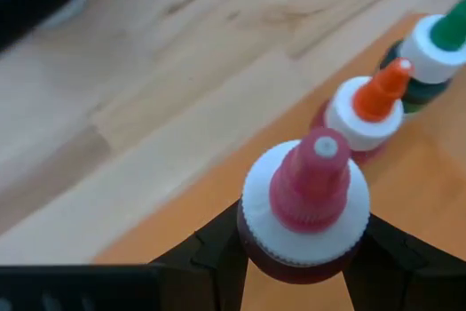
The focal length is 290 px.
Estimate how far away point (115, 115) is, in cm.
20.4
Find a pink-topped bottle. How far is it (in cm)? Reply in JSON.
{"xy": [306, 200], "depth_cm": 6.4}
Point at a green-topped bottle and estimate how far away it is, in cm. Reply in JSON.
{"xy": [437, 46], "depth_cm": 12.1}
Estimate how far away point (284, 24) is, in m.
0.241
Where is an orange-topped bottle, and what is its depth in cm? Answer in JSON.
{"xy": [370, 105], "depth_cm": 10.1}
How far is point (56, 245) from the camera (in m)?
0.175
